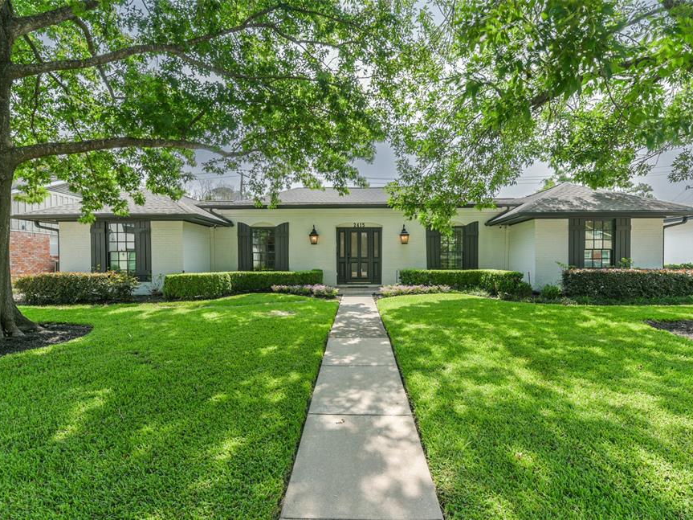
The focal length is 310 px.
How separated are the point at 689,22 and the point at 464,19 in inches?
89.1

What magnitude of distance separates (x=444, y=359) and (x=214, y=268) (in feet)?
36.0

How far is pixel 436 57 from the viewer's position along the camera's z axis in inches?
261

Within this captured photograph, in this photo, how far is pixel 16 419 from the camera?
8.62 feet

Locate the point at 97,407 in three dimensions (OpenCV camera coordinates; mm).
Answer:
(-2118, 1262, 2778)

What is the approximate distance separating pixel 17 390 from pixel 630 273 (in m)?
12.3

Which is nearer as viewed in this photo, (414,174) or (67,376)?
(67,376)

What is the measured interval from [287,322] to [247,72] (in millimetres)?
4804

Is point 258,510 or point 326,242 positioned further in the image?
point 326,242

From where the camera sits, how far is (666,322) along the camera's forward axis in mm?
5400

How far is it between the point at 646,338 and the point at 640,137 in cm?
297

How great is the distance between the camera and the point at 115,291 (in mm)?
9213

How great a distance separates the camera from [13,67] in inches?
196

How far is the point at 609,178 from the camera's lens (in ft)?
22.2

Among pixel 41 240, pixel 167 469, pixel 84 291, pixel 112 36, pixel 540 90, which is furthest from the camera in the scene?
pixel 41 240

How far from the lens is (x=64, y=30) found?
701 centimetres

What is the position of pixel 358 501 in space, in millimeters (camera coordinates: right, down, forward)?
(76, 1333, 1697)

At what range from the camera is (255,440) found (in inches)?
87.8

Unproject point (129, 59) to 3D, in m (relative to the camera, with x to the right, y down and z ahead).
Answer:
(-4.42, -4.12, 6.62)

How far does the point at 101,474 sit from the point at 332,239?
34.3 feet

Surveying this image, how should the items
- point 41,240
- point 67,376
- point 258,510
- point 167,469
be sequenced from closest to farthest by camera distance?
1. point 258,510
2. point 167,469
3. point 67,376
4. point 41,240

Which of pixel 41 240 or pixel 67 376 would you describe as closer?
pixel 67 376

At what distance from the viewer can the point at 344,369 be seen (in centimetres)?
369
